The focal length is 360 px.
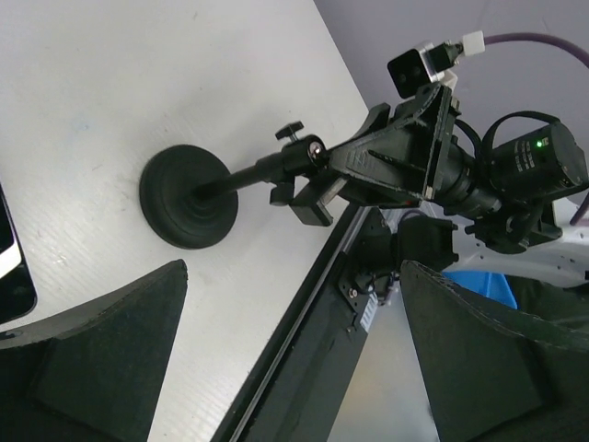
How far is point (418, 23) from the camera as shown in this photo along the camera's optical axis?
0.631 metres

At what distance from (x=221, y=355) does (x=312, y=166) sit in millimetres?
234

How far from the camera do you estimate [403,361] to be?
666 millimetres

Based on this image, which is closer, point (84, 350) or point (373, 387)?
point (84, 350)

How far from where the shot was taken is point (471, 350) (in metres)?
0.088

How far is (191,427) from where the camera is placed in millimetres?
347

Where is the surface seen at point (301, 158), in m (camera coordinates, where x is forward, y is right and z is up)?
(0.273, 0.003, 0.051)

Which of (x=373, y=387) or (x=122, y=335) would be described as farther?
(x=373, y=387)

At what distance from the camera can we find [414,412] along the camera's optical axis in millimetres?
668

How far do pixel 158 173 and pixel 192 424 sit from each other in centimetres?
24.6

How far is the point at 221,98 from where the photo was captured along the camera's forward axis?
0.437 m

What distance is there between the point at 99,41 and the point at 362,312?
492mm

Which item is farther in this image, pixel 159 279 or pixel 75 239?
pixel 75 239

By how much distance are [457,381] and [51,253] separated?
0.303 meters

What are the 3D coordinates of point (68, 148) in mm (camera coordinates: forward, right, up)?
(303, -194, 66)

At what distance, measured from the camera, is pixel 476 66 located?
0.636 metres

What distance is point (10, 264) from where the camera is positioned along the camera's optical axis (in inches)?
10.24

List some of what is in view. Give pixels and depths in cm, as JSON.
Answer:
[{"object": "stand", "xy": [189, 195], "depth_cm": 36.9}]
